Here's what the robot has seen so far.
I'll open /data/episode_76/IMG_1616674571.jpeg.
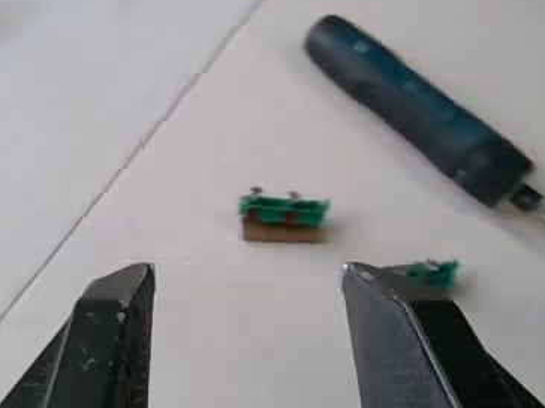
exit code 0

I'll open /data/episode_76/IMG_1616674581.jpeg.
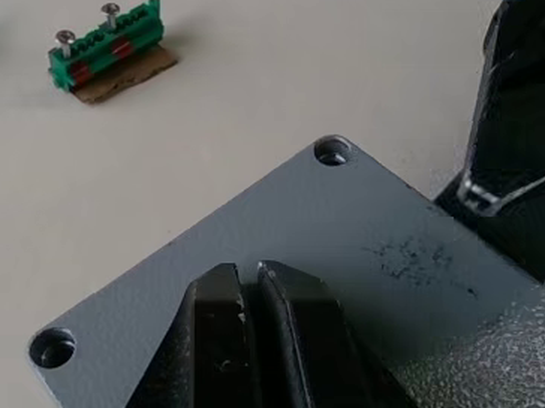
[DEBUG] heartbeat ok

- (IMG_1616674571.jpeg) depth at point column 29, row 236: 0.28 meters.
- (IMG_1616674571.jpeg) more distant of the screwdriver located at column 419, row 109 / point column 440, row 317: The screwdriver located at column 419, row 109.
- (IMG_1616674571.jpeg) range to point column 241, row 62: 0.40 meters.
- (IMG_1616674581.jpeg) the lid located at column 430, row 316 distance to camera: 0.11 meters.
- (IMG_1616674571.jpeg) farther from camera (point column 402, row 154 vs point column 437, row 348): Point column 402, row 154.
